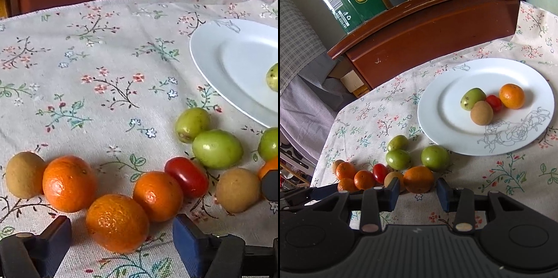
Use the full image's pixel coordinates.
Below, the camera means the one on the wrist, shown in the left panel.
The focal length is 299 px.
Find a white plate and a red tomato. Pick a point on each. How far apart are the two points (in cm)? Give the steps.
White plate: pixel (247, 61), depth ≈ 29.0 cm
Red tomato: pixel (187, 177), depth ≈ 17.9 cm
Offset in the image plane ≈ 14.5 cm
Depth offset = 29.0 − 17.9 = 11.1 cm
Straight-line distance = √(offset in the image plane² + depth offset²) = √(14.5² + 11.1²) = 18.3 cm
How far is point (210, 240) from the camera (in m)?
0.10
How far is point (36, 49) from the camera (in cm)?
28.3
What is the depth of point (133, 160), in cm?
20.5
